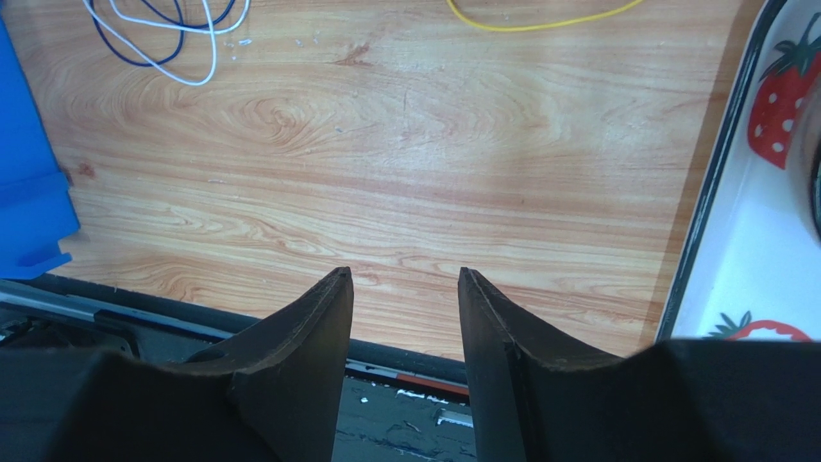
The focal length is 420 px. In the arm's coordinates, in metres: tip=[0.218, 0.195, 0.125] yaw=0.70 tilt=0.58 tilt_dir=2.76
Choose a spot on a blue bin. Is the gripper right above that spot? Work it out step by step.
Blue bin: at (38, 215)
Going straight down, the gripper lands at: (461, 192)
Gap right in the picture ≈ -0.341 m
Gap up in the picture ≈ -0.037 m
Picture right, in the arm's axes = (cos(yaw), sin(yaw)) = (cos(0.70), sin(0.70)) = (0.765, 0.644)
Picture up, in the arm's axes = (-sin(yaw), cos(yaw)) = (-0.644, 0.765)
Move = gap right × picture right + gap up × picture up = -0.341 × (0.765, 0.644) + (-0.037) × (-0.644, 0.765) = (-0.237, -0.248) m
New position = tip + move = (0.218, 0.195) + (-0.237, -0.248) = (-0.019, -0.053) m
Distance to move = √((-0.237)² + (-0.248)²) = 0.343 m
Lined up (within 0.02 m)? 0.343 ≥ 0.02, so no
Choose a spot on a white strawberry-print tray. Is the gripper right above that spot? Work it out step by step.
White strawberry-print tray: at (745, 290)
Going straight down, the gripper lands at: (461, 192)
Gap right in the picture ≈ 0.155 m
Gap up in the picture ≈ -0.041 m
Picture right, in the arm's axes = (cos(yaw), sin(yaw)) = (cos(0.70), sin(0.70)) = (0.765, 0.644)
Picture up, in the arm's axes = (-sin(yaw), cos(yaw)) = (-0.644, 0.765)
Move = gap right × picture right + gap up × picture up = 0.155 × (0.765, 0.644) + (-0.041) × (-0.644, 0.765) = (0.145, 0.068) m
New position = tip + move = (0.218, 0.195) + (0.145, 0.068) = (0.363, 0.263) m
Distance to move = √(0.145² + 0.068²) = 0.160 m
Lined up (within 0.02 m)? 0.160 ≥ 0.02, so no
